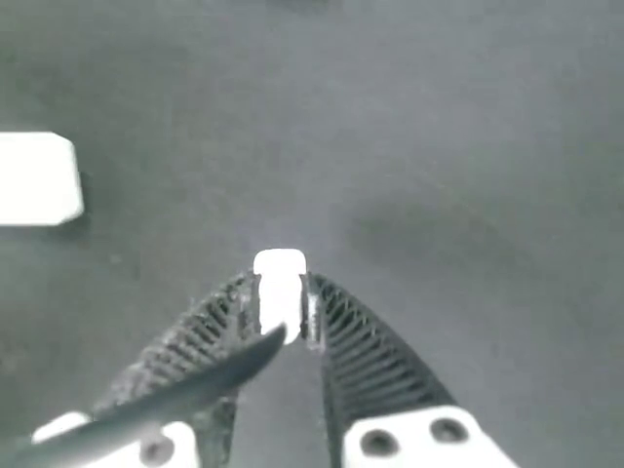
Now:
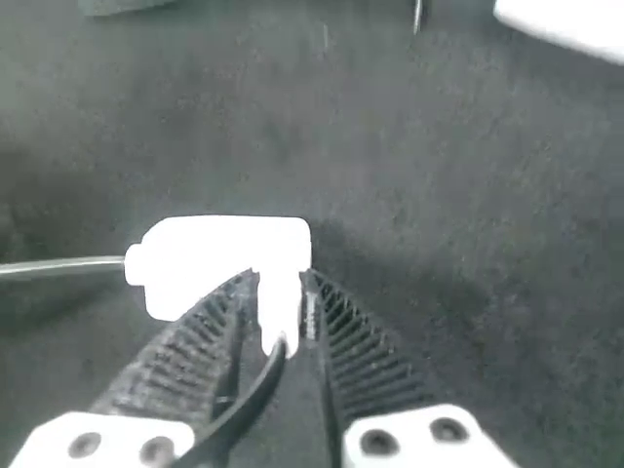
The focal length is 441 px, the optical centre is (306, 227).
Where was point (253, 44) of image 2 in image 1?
out of view
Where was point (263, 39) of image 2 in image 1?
out of view
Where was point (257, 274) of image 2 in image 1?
moved
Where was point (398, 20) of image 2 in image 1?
out of view
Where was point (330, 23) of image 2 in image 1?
out of view
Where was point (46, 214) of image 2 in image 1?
out of view
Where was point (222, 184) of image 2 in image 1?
out of view
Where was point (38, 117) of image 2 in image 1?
out of view
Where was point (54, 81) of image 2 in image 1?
out of view
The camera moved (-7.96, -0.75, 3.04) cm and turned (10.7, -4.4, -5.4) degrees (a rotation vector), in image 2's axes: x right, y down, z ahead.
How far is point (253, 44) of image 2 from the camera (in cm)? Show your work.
In image 1: out of view, so can't triangulate
Depth ≈ 14.4 cm
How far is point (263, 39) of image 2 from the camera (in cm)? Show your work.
In image 1: out of view, so can't triangulate
Depth ≈ 14.4 cm
